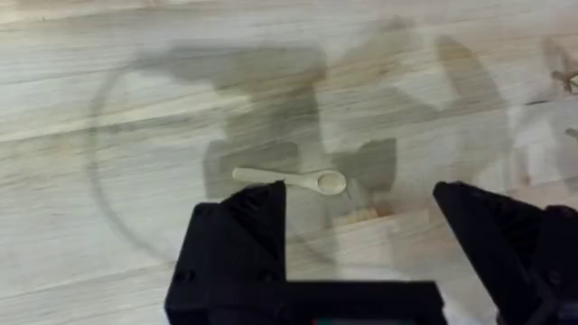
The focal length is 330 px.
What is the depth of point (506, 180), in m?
0.363
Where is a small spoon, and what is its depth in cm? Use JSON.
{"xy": [326, 181], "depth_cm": 32.9}
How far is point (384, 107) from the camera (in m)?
0.329
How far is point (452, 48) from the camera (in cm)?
33.0
